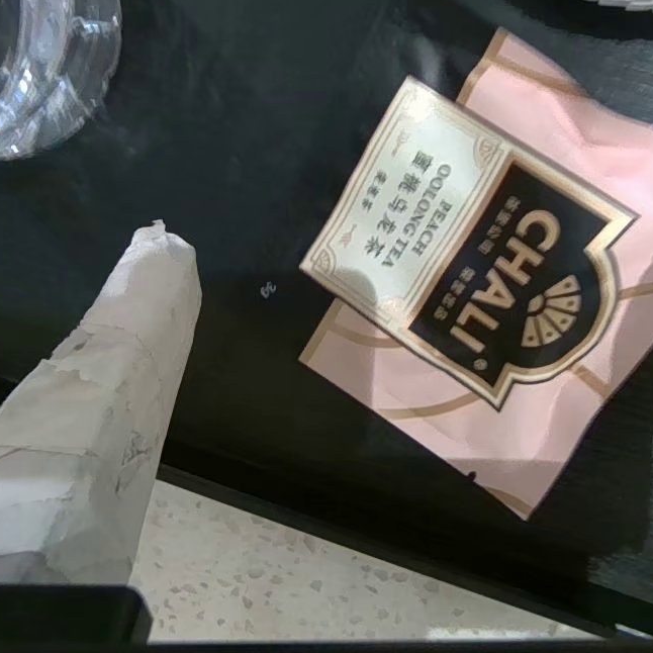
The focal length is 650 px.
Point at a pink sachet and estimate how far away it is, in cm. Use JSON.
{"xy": [496, 318], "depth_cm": 14.6}
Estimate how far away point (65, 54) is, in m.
0.131
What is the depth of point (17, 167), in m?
0.159
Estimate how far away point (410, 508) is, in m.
0.158
